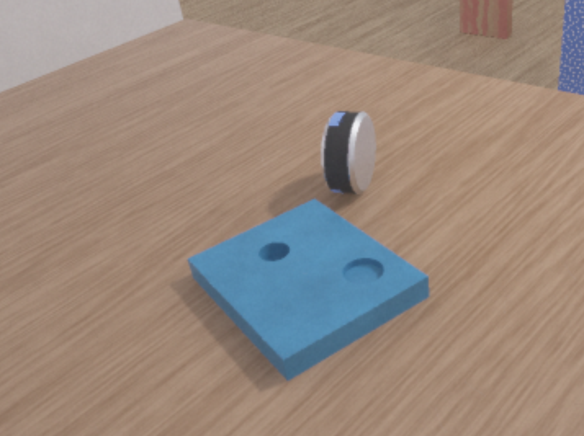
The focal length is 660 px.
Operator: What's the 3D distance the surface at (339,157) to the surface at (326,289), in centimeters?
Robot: 16.3 cm.
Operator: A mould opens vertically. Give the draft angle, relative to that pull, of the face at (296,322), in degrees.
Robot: 90 deg.
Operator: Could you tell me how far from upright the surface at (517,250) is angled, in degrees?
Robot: 90 deg.
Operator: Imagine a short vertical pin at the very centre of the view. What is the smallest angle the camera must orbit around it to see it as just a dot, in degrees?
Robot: 57 deg.
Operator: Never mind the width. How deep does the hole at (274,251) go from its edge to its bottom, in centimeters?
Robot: 1.6 cm.
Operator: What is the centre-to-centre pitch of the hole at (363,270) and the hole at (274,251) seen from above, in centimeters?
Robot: 8.9 cm.
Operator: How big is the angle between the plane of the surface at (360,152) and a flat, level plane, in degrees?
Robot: 89 deg.
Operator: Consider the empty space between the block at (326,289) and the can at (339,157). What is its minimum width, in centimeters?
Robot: 2.2 cm.
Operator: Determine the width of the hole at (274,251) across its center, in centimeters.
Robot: 2.9 cm.
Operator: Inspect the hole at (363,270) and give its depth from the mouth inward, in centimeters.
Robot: 0.7 cm.
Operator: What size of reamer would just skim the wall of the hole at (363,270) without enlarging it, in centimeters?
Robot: 3.6 cm.
